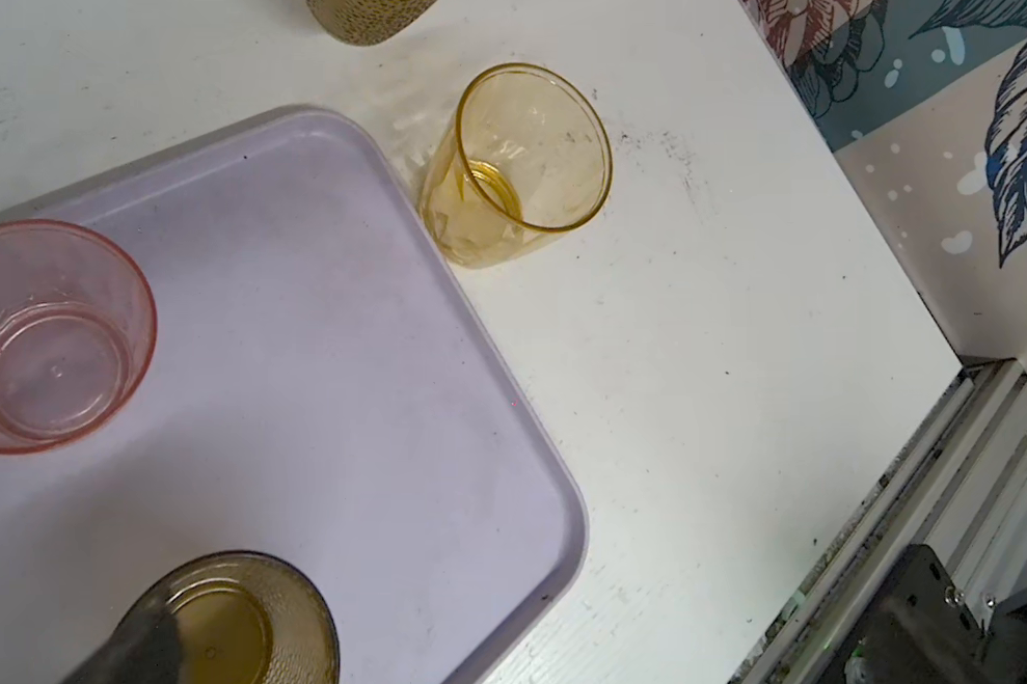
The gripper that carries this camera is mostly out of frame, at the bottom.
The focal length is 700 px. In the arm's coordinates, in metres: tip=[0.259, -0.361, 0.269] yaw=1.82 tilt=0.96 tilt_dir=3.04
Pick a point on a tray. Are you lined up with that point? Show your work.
Tray: at (327, 433)
Spot straight below the gripper: (271, 599)
Gap right in the image ~ 0.023 m
Gap up in the image ~ 0.065 m
Image right, in the arm's axes = (cos(yaw), sin(yaw)) = (cos(1.82), sin(1.82)) = (-0.247, 0.969)
Image up, in the arm's axes = (-sin(yaw), cos(yaw)) = (-0.969, -0.247)
Move = gap right * image right + gap up * image up = 0.023 * (-0.247, 0.969) + 0.065 * (-0.969, -0.247) = (-0.069, 0.006) m
Goal = tip + move = (0.259, -0.361) + (-0.069, 0.006) = (0.190, -0.355) m
Distance to move = sqrt((-0.069)**2 + 0.006**2) = 0.069 m
Lined up (within 0.02 m)? 0.069 >= 0.02, so no
